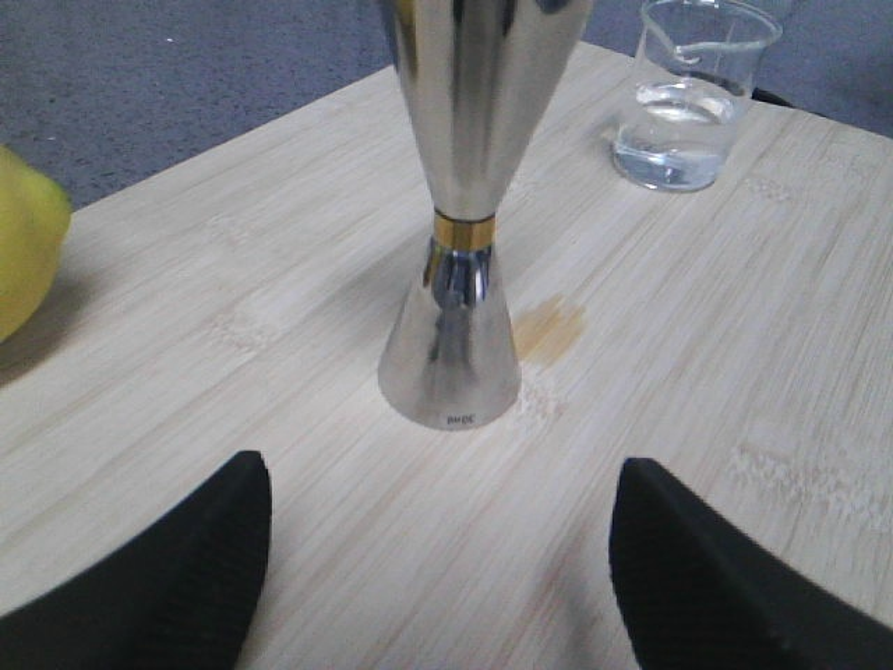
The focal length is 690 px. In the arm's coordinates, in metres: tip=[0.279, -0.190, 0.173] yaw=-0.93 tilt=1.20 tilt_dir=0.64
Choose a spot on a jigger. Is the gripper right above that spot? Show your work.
Jigger: pixel (479, 63)
Going straight down, the gripper lands at: (432, 620)
Error right in the picture ≈ 0.002 m
Error up in the picture ≈ 0.052 m
Picture right, in the arm's axes = (cos(yaw), sin(yaw)) = (cos(-0.93), sin(-0.93)) = (0.598, -0.802)
Picture up, in the arm's axes = (-sin(yaw), cos(yaw)) = (0.802, 0.598)
Move = error right × picture right + error up × picture up = 0.002 × (0.598, -0.802) + 0.052 × (0.802, 0.598) = (0.043, 0.029) m
Goal = tip + move = (0.279, -0.190) + (0.043, 0.029) = (0.322, -0.161) m
Distance to move = √(0.043² + 0.029²) = 0.052 m
Lined up (within 0.02 m)? 0.052 ≥ 0.02, so no
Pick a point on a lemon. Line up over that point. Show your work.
Lemon: pixel (35, 208)
Going straight down, the gripper lands at: (432, 620)
Error right in the picture ≈ -0.102 m
Error up in the picture ≈ 0.079 m
Picture right, in the arm's axes = (cos(yaw), sin(yaw)) = (cos(-0.93), sin(-0.93)) = (0.598, -0.802)
Picture up, in the arm's axes = (-sin(yaw), cos(yaw)) = (0.802, 0.598)
Move = error right × picture right + error up × picture up = -0.102 × (0.598, -0.802) + 0.079 × (0.802, 0.598) = (0.002, 0.129) m
Goal = tip + move = (0.279, -0.190) + (0.002, 0.129) = (0.281, -0.061) m
Distance to move = √(0.002² + 0.129²) = 0.129 m
Lined up already (within 0.02 m)? 0.129 ≥ 0.02, so no
